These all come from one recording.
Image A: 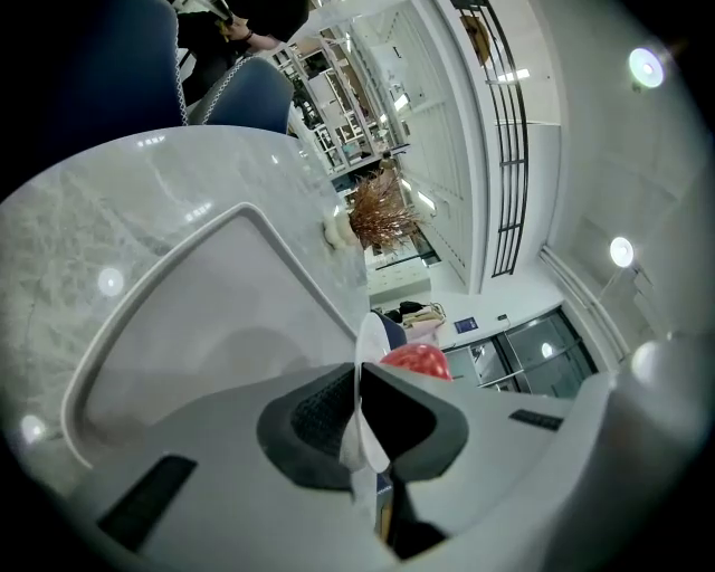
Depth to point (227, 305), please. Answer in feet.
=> 0.4
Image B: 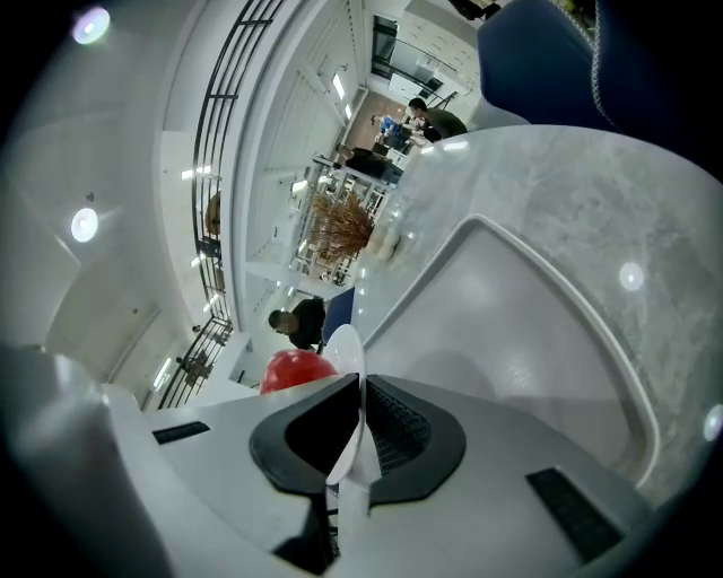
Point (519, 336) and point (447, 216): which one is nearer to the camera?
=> point (519, 336)
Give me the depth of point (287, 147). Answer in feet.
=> 8.4
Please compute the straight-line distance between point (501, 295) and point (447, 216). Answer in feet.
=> 0.6
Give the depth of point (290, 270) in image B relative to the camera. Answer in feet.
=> 9.7
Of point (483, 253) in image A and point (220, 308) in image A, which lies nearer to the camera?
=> point (220, 308) in image A
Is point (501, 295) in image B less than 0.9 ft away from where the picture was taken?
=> yes
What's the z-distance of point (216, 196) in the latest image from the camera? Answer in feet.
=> 7.3
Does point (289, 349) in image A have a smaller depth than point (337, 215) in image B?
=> yes
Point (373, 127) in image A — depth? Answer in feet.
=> 6.2
